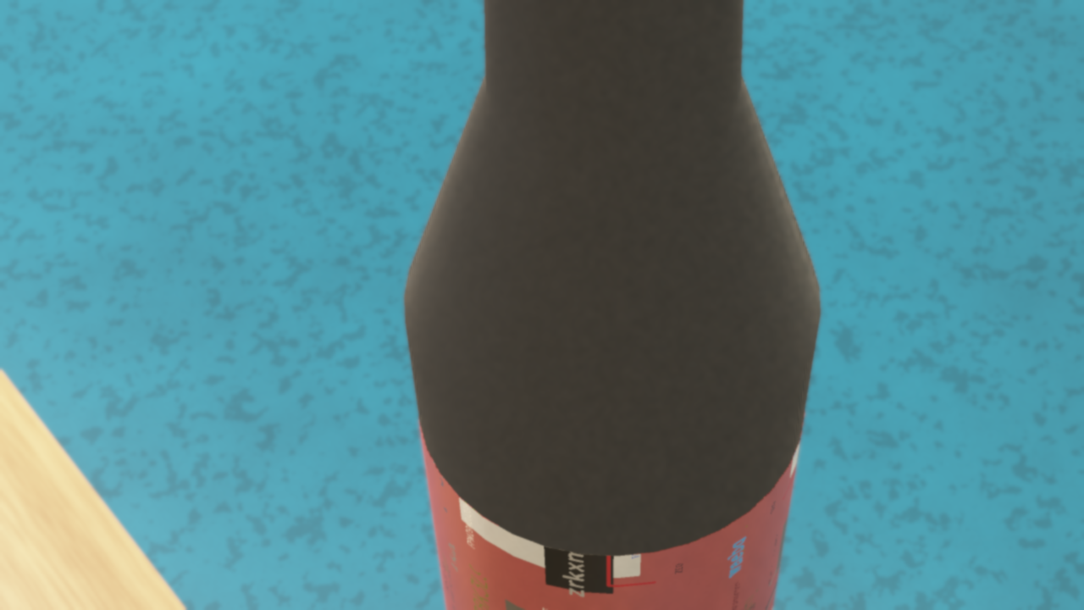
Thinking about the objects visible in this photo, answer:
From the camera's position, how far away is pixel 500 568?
0.226 metres

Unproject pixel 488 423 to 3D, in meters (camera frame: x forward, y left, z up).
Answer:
(0.200, 0.007, -0.016)

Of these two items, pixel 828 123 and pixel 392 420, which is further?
pixel 828 123

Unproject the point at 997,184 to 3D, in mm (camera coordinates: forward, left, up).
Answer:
(427, -130, 34)

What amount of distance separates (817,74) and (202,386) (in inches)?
8.25

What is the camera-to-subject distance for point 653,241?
18.2cm

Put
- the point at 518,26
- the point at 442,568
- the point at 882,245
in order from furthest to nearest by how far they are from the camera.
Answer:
the point at 882,245, the point at 442,568, the point at 518,26

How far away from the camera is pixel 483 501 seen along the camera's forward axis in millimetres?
215

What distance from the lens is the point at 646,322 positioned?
18.7cm

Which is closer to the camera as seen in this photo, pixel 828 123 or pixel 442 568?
pixel 442 568

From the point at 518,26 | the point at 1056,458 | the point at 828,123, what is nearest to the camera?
the point at 518,26

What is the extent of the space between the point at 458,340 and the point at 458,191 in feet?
0.065

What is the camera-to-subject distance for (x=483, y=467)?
0.208 metres

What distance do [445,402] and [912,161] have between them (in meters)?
0.265

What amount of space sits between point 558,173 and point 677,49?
0.022m

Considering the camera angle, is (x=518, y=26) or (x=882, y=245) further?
(x=882, y=245)

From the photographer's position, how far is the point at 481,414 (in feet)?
0.656

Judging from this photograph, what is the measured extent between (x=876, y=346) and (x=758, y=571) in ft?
0.538

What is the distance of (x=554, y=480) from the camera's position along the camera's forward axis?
0.202 metres

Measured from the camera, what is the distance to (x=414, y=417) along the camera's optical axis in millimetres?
377

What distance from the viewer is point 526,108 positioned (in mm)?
176

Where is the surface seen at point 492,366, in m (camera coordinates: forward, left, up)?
(0.196, 0.006, -0.008)

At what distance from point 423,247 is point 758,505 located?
0.062 m
